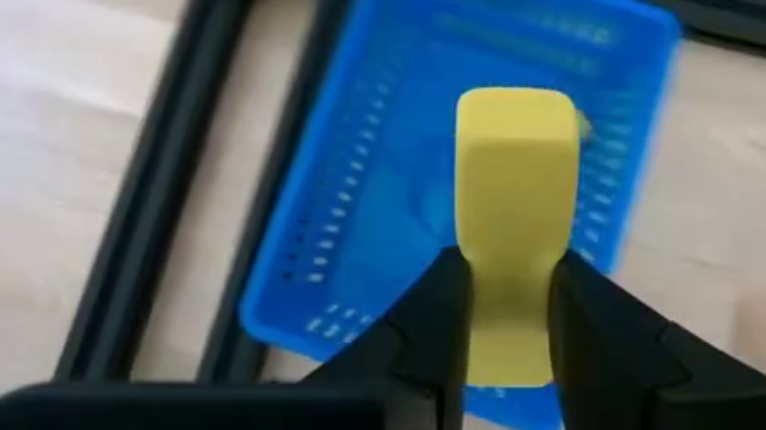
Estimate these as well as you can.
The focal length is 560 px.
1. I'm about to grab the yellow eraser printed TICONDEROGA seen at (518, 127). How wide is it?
About 0.7 inches.
